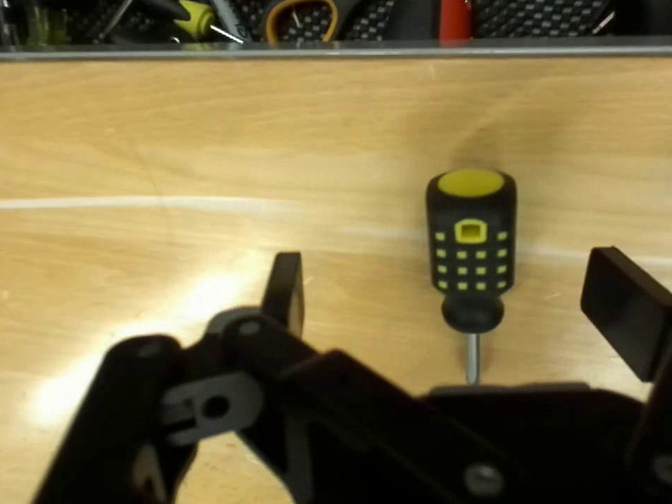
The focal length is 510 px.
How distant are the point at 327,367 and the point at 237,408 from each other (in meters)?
0.017

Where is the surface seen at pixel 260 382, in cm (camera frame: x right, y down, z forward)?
(-1.3, 2.3, 9.2)

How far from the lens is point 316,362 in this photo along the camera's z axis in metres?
0.095

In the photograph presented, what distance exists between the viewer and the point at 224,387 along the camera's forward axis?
3.46 inches

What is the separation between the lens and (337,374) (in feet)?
0.311

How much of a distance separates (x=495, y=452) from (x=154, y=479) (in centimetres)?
5.4

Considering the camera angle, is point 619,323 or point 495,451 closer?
point 495,451

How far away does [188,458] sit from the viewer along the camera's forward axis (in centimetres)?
7.5

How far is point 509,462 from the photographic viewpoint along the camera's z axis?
0.067 m

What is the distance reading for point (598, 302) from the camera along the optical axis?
0.130 metres

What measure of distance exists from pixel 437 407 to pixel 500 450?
2.2cm

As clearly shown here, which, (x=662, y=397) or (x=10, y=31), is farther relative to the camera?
(x=10, y=31)

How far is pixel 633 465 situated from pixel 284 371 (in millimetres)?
58

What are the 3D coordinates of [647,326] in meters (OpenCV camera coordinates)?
(0.071, 0.017, 0.112)

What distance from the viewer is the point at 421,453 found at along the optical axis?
0.076 metres

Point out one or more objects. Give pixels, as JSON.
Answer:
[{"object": "screwdriver", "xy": [472, 244]}]

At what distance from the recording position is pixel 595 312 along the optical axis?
0.116 meters

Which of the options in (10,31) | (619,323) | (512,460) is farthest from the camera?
(10,31)
